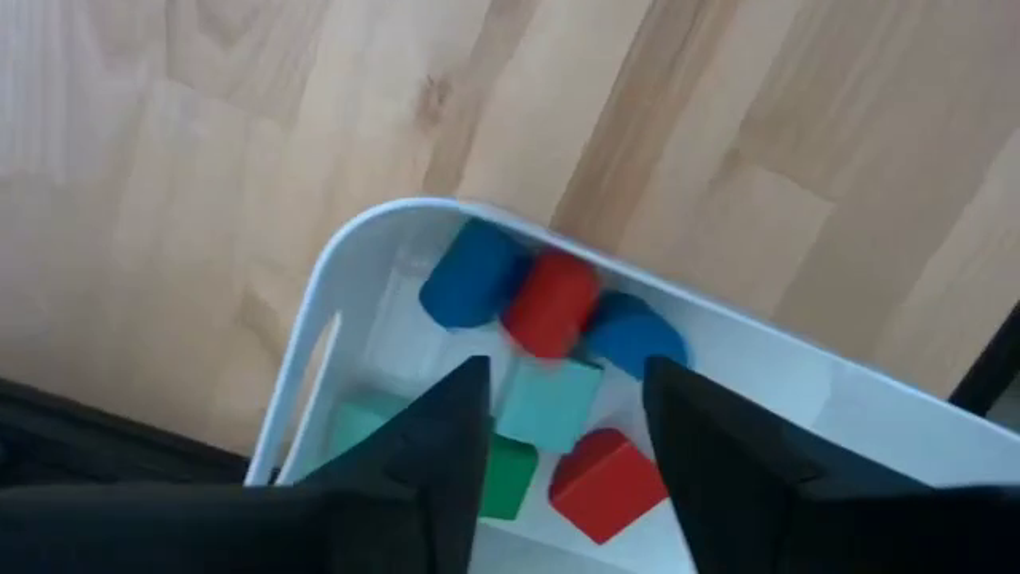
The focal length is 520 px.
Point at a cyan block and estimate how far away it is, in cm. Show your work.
Pixel: (553, 388)
Edge pixels: (507, 391), (589, 413)
Span in the image = √((589 − 507)² + (413 − 391)²) = 85 px
Real span ≈ 3.0 cm
Depth = focal length × real span / span in the image = 520 × 3.0 / 85 = 18.4 cm
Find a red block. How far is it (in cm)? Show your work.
Pixel: (608, 488)
Edge pixels: (570, 521), (639, 452)
Span in the image = √((639 − 570)² + (521 − 452)²) = 98 px
Real span ≈ 3.7 cm
Depth = focal length × real span / span in the image = 520 × 3.7 / 98 = 19.6 cm
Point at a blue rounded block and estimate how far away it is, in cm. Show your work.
Pixel: (472, 284)
Edge pixels: (441, 257), (507, 302)
Span in the image = √((507 − 441)² + (302 − 257)²) = 80 px
Real span ≈ 2.6 cm
Depth = focal length × real span / span in the image = 520 × 2.6 / 80 = 16.9 cm
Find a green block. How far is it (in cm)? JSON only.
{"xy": [512, 464], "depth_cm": 19.0}
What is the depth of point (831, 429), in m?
0.214
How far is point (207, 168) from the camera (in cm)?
17.6
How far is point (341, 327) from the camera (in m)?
0.149
